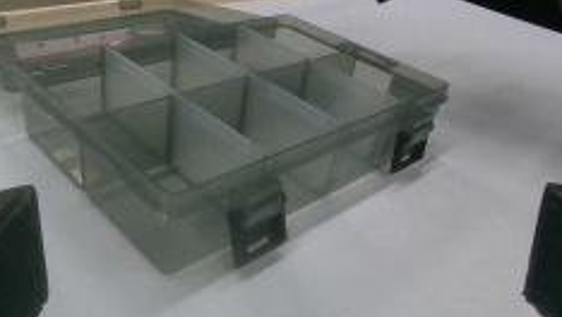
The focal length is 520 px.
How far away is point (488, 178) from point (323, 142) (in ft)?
0.427

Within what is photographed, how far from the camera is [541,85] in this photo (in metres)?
0.454

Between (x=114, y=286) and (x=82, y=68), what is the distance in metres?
0.131

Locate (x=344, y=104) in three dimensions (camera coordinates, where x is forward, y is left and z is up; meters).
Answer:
(0.296, -0.034, 0.030)

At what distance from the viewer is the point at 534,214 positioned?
285 millimetres

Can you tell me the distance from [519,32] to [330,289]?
469 mm

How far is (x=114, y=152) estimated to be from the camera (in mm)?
191

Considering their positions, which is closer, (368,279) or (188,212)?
(188,212)

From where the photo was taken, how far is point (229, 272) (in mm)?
206

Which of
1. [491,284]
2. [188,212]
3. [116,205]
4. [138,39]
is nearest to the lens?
[188,212]

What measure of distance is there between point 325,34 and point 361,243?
168mm

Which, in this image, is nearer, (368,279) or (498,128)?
(368,279)

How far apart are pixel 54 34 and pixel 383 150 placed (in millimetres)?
251

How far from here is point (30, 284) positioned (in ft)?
0.273

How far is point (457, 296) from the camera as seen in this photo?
221 millimetres

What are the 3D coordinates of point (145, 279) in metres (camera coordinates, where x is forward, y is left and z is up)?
(0.194, 0.052, -0.046)

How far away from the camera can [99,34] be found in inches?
15.11

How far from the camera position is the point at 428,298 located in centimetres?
21.6

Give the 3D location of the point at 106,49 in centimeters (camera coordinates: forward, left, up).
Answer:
(26.9, 9.2, 5.8)

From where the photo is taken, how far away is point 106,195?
0.211 meters

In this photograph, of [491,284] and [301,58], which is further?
[301,58]

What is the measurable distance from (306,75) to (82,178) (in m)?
0.143

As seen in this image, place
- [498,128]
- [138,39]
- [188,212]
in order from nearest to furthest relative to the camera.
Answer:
1. [188,212]
2. [138,39]
3. [498,128]
